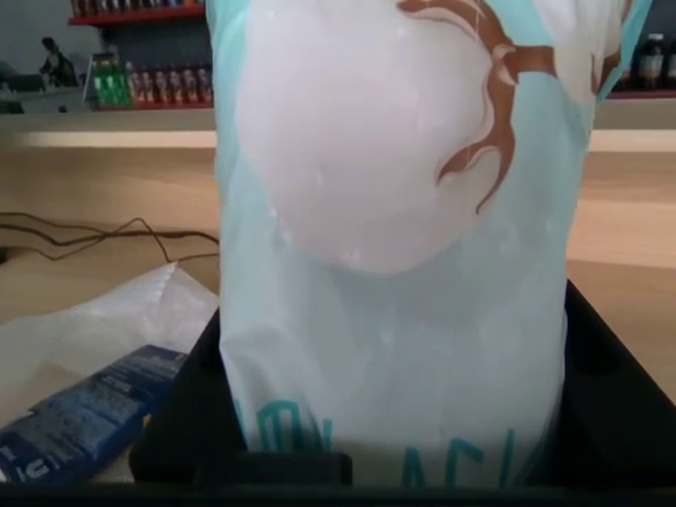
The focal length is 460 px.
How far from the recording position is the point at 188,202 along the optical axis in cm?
67.6

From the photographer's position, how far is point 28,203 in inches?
31.64

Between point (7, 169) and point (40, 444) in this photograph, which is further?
point (7, 169)

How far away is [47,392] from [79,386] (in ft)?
0.15

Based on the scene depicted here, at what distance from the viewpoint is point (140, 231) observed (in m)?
0.71

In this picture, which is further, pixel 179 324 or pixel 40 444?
pixel 179 324

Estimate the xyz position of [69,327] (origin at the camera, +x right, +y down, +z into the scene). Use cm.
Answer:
(-23.5, 6.5, 41.3)

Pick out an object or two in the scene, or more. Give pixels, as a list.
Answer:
- pack [392,211]

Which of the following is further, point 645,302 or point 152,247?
point 152,247

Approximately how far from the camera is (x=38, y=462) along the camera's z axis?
0.952 feet

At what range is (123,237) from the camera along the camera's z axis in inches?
27.81

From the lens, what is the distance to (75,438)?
12.24 inches

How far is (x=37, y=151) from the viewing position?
0.73m

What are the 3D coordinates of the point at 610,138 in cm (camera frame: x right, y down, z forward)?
(22.8, -9.6, 36.9)

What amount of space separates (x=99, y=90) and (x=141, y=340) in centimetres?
213.5

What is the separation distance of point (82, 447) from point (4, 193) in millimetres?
689

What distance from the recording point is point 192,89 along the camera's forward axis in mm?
2215

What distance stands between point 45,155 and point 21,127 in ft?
0.26
